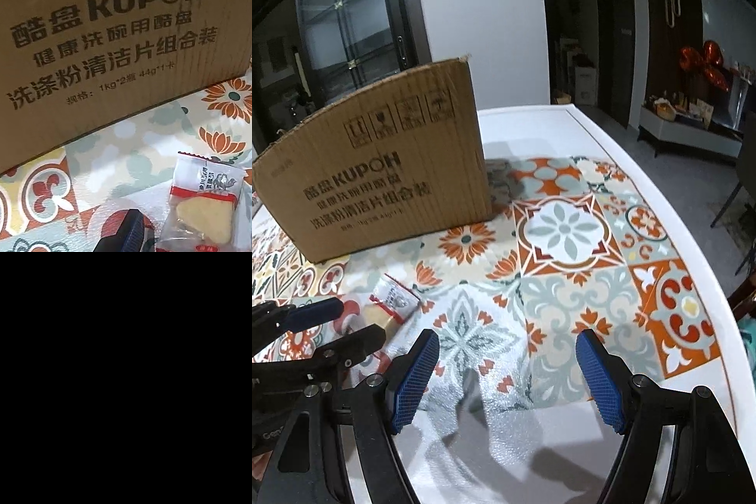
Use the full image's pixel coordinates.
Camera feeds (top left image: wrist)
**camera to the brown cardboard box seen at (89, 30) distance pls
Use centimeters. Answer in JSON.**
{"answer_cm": 12.0}

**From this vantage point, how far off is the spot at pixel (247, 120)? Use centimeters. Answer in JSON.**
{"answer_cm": 17.0}

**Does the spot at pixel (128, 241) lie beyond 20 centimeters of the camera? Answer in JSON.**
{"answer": false}

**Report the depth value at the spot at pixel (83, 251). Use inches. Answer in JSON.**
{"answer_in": 5.1}

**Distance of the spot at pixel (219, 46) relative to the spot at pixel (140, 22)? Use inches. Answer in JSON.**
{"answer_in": 2.7}

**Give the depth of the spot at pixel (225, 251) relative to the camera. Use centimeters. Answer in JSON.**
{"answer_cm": 11.1}

